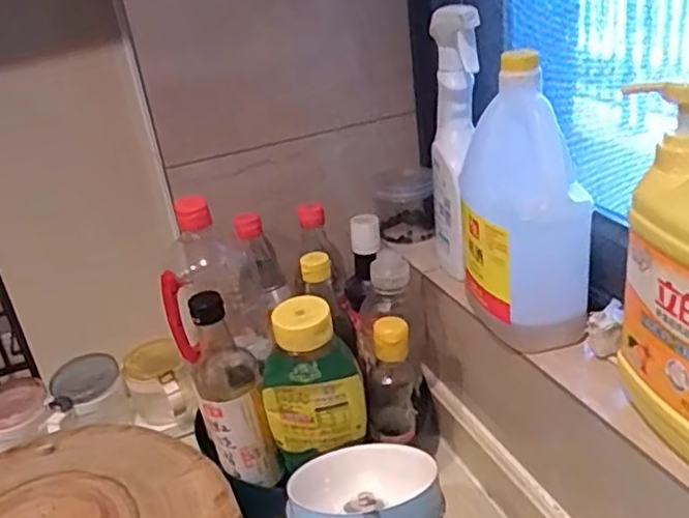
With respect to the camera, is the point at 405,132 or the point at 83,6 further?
the point at 405,132

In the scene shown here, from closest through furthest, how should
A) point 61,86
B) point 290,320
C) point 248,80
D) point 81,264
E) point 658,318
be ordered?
point 658,318
point 290,320
point 61,86
point 248,80
point 81,264

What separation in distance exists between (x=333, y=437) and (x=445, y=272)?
0.222 metres

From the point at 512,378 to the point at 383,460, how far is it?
0.176 meters

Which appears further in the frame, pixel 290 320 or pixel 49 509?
pixel 49 509

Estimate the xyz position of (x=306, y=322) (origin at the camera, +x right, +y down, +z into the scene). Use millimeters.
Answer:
(-33, 55, 579)

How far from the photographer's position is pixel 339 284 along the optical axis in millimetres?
812

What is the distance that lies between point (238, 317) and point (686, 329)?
49.3cm

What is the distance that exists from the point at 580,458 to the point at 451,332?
179 mm

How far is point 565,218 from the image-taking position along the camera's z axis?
1.778 ft

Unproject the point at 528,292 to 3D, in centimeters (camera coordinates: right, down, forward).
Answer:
(15.8, 2.9, 57.4)

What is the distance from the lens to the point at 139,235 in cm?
114.0

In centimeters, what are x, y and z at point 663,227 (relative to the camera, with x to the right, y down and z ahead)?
(20.6, -2.0, 42.9)

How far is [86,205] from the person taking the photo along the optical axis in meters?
1.057

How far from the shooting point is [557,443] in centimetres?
68.5

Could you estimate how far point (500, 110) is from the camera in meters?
0.569

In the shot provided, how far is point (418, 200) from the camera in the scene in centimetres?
84.8

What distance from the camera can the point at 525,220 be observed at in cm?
54.4

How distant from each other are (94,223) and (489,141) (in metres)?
0.742

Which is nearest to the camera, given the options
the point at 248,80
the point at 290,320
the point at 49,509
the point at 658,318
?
the point at 658,318

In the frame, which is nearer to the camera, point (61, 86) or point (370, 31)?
point (61, 86)

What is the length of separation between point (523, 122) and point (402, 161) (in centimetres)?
30.3

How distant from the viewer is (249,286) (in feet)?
2.455
